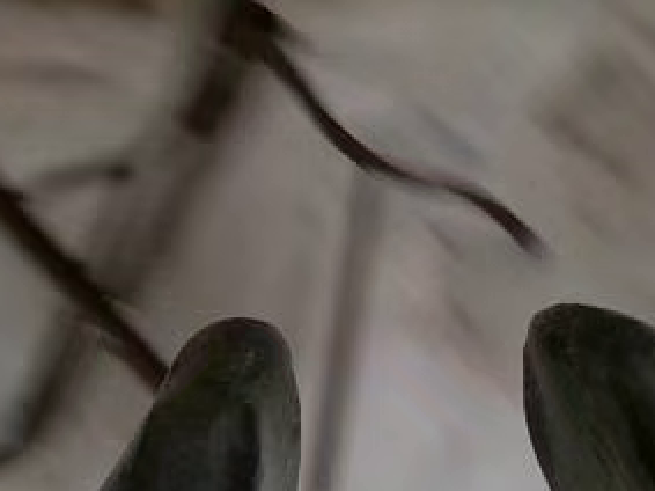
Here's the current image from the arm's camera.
1. I'd like the distance from the camera to the point at x=153, y=455. Round it. Tell me briefly.
Roughly 7 cm.
2. Which is more close to camera, the point at x=181, y=468 or the point at x=447, y=415? Answer in a sentence.
It looks like the point at x=181, y=468 is nearer.
3. Looking at this photo, would you say the point at x=172, y=394 is nearer to the camera than the point at x=1, y=485?
Yep.
4. Depth to the point at x=399, y=429, please. Round it. Answer in a sentence.
It's roughly 92 cm from the lens.
